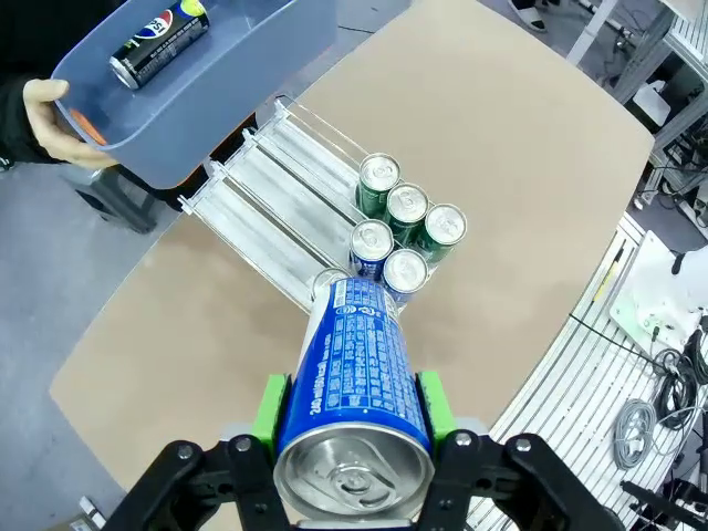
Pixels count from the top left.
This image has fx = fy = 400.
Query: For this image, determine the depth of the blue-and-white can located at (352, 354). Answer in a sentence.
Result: As far as I can tell, the blue-and-white can located at (352, 354) is 13.2 cm from the camera.
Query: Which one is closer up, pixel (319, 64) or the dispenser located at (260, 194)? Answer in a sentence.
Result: In this photo, of pixel (319, 64) and the dispenser located at (260, 194), the one closer to the camera is the dispenser located at (260, 194).
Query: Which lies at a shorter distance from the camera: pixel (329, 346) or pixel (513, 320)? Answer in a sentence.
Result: Of the two, pixel (329, 346) and pixel (513, 320), the one nearest the camera is pixel (329, 346).
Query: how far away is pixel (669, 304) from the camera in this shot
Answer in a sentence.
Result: Looking through the camera, pixel (669, 304) is about 62.3 cm away.
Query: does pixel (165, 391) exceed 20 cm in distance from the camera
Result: yes
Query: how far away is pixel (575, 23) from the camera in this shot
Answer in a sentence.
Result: The image puts pixel (575, 23) at a depth of 186.4 cm.
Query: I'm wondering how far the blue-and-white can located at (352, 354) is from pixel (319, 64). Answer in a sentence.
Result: A straight line from pixel (319, 64) to the blue-and-white can located at (352, 354) would be 189.6 cm long.
